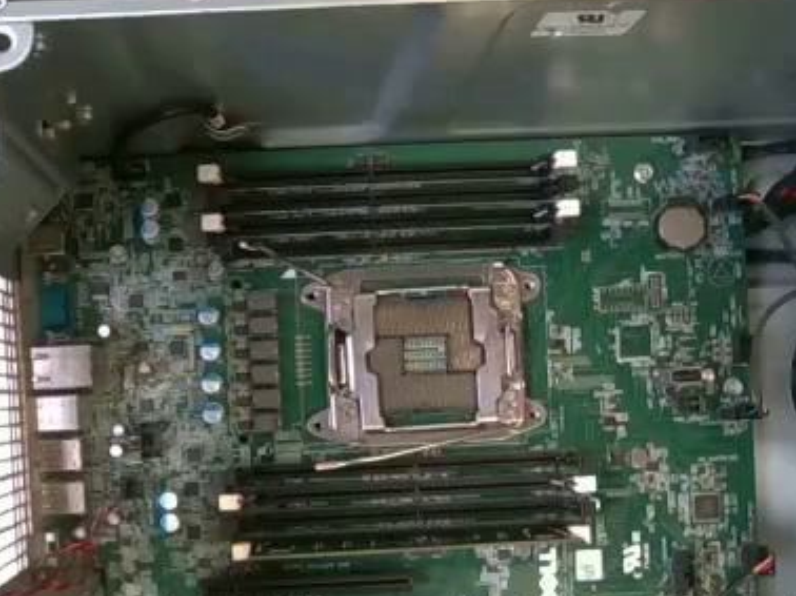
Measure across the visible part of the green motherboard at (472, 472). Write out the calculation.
True span ≈ 28.8 cm
Endpoints: (85, 484), (750, 464)
Apparent span = sqrt((750 - 85)^2 + (484 - 464)^2) = 665 px
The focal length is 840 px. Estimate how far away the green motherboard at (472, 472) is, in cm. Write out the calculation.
Distance = focal length * true span / apparent span = 840 * 28.8 / 665 = 36.4 cm
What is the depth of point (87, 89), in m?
0.266
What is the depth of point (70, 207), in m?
0.356
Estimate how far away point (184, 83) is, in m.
0.277
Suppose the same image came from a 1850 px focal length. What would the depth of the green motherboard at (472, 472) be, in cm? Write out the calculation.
Distance = focal length * true span / apparent span = 1850 * 28.8 / 665 = 80.1 cm
